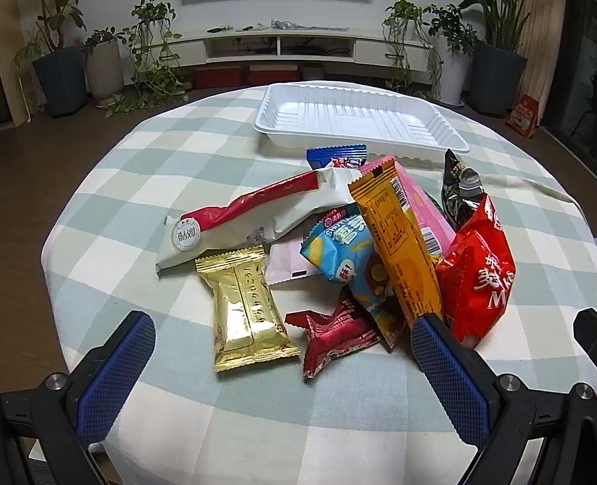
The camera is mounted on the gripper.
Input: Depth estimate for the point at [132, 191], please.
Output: Its depth is about 30.8 cm.
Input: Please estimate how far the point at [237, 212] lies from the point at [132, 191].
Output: Estimated: 17.0 cm.
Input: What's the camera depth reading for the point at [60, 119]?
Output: I'd say 183.1 cm.
